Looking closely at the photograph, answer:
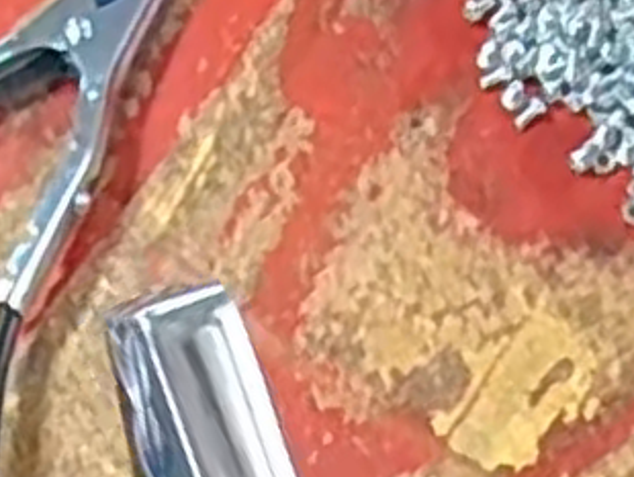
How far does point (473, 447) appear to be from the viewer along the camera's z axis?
394 millimetres

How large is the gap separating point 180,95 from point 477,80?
99 mm

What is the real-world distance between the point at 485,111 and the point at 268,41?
3.07 inches

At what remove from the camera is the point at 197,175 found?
433mm

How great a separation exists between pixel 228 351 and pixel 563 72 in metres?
0.238

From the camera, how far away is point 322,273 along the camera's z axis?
41.9cm

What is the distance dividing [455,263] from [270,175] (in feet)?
0.218

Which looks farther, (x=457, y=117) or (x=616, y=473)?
(x=457, y=117)

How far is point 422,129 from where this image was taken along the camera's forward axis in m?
0.435

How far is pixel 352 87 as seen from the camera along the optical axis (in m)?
0.443

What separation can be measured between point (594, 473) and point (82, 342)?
0.161 meters

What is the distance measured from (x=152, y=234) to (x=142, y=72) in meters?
0.058

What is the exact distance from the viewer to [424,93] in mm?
440

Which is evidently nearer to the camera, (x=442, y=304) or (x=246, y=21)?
(x=442, y=304)

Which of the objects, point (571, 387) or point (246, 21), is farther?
point (246, 21)

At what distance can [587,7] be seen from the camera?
438 millimetres

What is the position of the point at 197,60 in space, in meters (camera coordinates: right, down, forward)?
(-0.040, -0.060, 0.450)

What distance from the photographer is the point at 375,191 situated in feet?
1.402

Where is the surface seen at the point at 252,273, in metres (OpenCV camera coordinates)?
(-0.020, 0.011, 0.422)

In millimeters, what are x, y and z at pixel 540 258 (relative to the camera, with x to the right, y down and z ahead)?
(70, 6, 415)

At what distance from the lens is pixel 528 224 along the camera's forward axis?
0.420m
